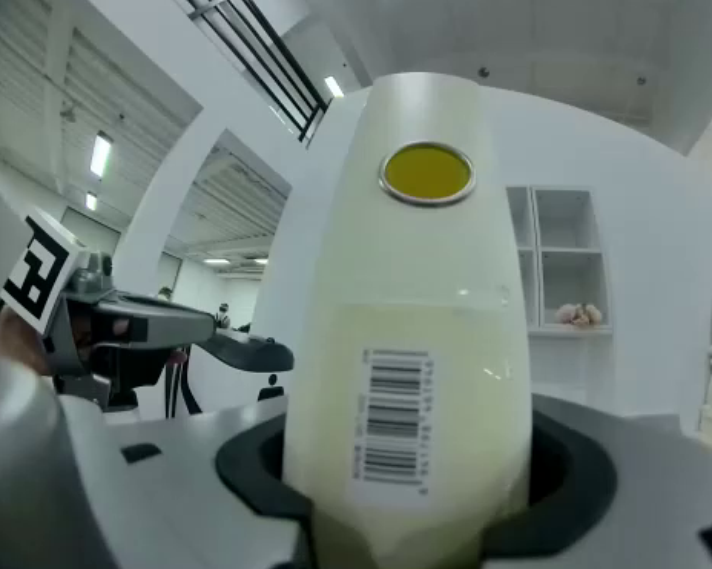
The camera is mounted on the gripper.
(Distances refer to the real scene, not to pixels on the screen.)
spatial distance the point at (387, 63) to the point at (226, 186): 3.38 meters
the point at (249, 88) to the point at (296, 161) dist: 0.79 meters
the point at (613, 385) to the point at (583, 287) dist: 0.44 meters
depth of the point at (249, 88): 1.50 meters
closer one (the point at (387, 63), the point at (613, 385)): the point at (613, 385)
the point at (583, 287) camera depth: 0.70 meters
